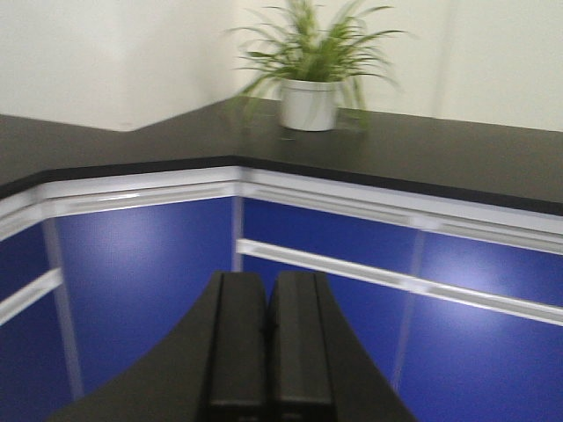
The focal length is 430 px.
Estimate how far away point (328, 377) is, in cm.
7.5
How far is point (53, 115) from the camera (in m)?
1.064
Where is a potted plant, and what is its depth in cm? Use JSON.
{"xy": [313, 63], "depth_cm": 108.1}
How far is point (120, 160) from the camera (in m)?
0.831
